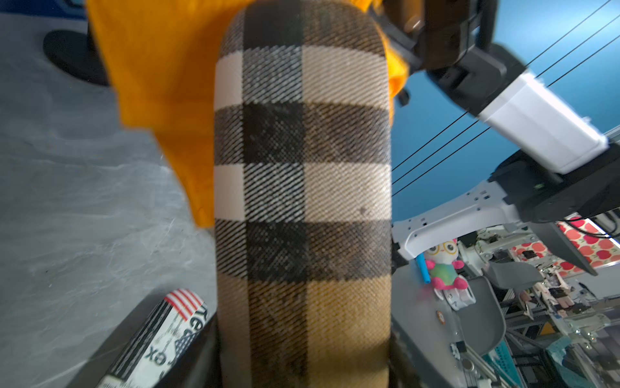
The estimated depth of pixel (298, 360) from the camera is 6.5 cm.
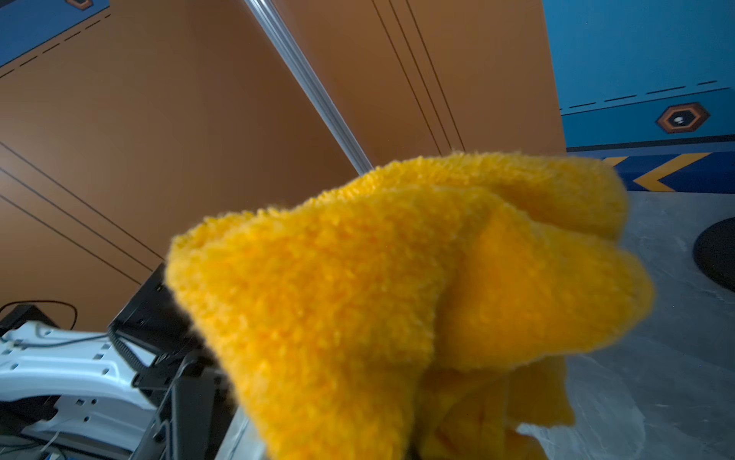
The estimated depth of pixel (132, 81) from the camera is 58.7 cm.
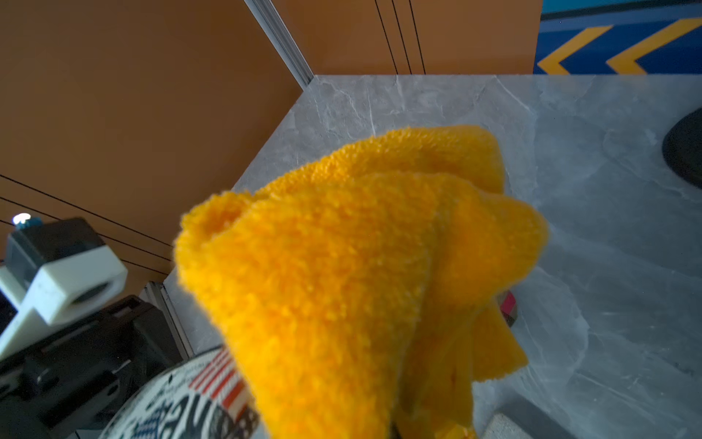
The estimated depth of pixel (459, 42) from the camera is 45.9 cm.
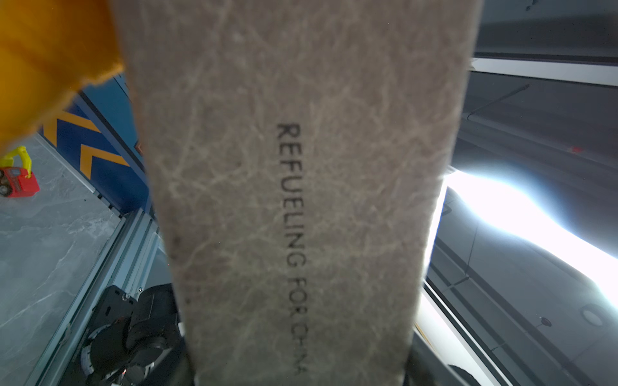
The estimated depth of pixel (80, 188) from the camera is 42.8 cm.
